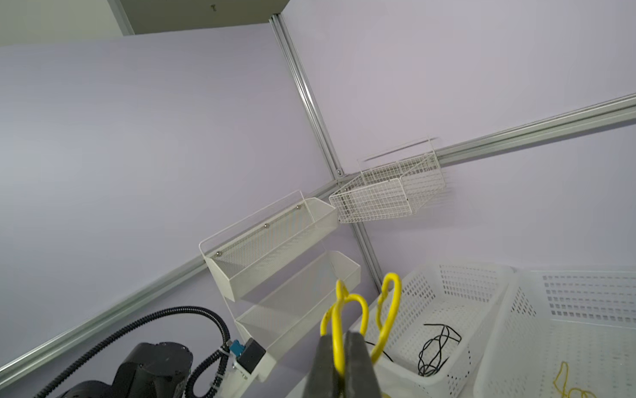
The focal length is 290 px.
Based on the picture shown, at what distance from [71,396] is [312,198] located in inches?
23.99

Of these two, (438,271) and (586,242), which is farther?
(438,271)

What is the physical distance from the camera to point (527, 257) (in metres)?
0.63

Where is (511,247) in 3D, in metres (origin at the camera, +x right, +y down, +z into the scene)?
(0.448, 0.103, 0.645)

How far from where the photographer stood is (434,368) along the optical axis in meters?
0.63

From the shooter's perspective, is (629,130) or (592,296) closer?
(629,130)

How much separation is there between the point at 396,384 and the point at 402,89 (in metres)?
0.64

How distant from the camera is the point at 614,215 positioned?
1.567 ft

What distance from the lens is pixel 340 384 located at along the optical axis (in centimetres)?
7.8

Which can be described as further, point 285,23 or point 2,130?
point 285,23

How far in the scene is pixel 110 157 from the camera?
0.67 meters

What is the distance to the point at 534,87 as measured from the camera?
19.20 inches

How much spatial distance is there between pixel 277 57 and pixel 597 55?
79.2 centimetres

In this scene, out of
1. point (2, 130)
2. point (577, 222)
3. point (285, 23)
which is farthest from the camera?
point (285, 23)

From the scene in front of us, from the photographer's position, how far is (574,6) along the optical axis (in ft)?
1.34

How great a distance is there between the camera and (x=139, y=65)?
714mm

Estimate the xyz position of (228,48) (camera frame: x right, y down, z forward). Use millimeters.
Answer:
(-255, -408, 838)

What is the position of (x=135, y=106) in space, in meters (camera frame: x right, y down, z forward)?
(-0.426, -0.205, 0.703)

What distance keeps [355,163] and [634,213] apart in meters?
0.64

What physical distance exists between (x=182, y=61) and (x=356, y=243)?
2.423 ft

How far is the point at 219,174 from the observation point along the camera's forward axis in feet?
2.60

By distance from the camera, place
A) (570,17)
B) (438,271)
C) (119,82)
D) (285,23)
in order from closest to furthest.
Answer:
(570,17) < (119,82) < (438,271) < (285,23)

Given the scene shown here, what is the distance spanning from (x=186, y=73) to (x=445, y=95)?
0.65 m
